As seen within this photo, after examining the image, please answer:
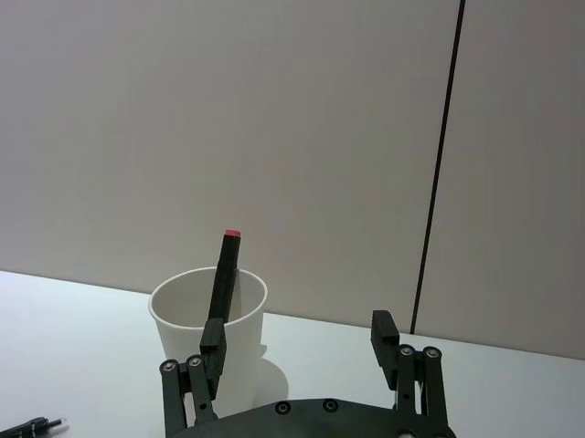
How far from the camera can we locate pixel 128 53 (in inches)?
14.69

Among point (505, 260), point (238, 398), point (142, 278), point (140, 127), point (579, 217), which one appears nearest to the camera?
point (238, 398)

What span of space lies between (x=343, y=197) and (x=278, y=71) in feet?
0.465

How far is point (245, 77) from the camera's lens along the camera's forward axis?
356mm

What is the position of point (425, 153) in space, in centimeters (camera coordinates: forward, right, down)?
(34.4, 12.9, -6.3)

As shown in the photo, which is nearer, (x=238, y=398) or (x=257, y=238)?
(x=238, y=398)

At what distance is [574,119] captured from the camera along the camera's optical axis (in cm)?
30.2

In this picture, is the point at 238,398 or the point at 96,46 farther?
the point at 96,46

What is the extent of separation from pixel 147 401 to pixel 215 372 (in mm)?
257

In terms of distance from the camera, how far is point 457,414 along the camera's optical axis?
1.077 ft

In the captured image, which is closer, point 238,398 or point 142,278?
point 238,398

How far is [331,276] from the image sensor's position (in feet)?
1.387

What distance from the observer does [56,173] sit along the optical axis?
454 mm

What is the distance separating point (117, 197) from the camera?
1.470 ft

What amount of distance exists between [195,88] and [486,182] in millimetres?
304

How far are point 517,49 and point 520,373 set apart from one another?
0.310 meters

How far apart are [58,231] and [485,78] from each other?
0.538 metres

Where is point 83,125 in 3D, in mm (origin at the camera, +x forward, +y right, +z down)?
(419, -242, -110)

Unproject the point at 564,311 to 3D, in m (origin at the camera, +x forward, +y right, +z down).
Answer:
(0.373, 0.287, 0.097)

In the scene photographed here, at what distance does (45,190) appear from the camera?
1.537 ft

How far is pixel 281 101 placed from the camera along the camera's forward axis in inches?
14.04

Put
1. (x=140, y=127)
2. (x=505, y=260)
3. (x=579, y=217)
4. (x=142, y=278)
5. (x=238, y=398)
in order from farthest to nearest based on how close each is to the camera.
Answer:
(x=142, y=278) → (x=140, y=127) → (x=505, y=260) → (x=579, y=217) → (x=238, y=398)

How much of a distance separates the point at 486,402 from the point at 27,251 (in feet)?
1.999
